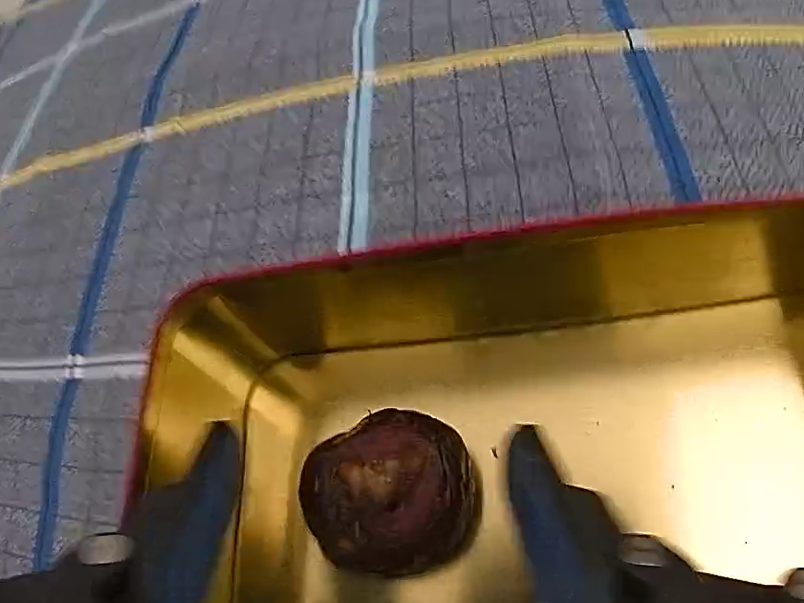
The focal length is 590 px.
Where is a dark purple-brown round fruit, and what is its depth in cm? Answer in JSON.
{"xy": [390, 493], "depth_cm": 11.1}
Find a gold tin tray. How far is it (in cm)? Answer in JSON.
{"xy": [570, 266], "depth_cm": 11.5}
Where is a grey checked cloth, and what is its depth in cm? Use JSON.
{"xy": [465, 17], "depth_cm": 21.7}
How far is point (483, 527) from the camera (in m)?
0.128
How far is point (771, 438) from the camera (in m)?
0.114
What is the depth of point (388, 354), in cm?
15.5
